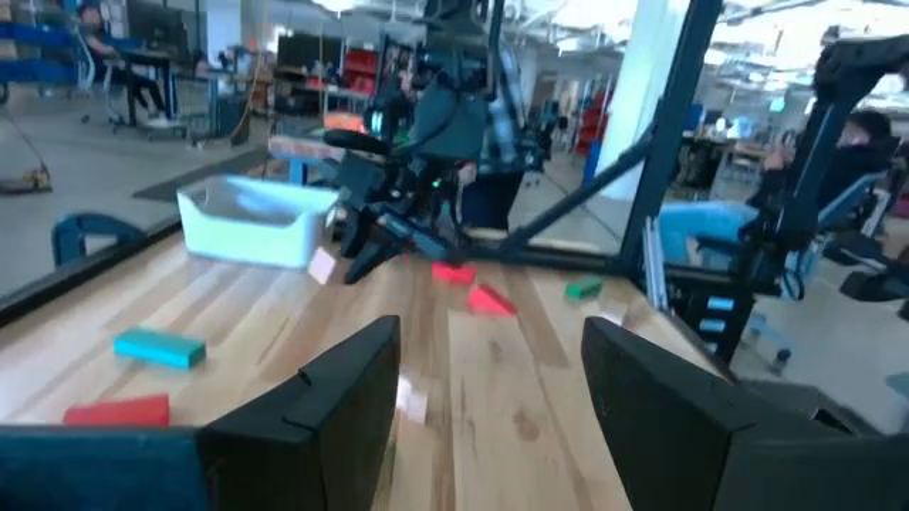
Left or right of the claw is the red block at pixel (x=144, y=410)? Use a full sentence.
=> With the gripper as reference, the red block at pixel (x=144, y=410) sits to the left.
distance gripper fingertips→the green block at pixel (x=172, y=349)? Use a full sentence.
=> The distance separating the green block at pixel (x=172, y=349) from the fingertips is 0.397 meters.
Tell me whether the hand should shift up or down, as the wrist camera sees it, to point at the red block at pixel (x=144, y=410). Use a full sentence.
=> In my own camera frame, to point at the red block at pixel (x=144, y=410) I have to go down.
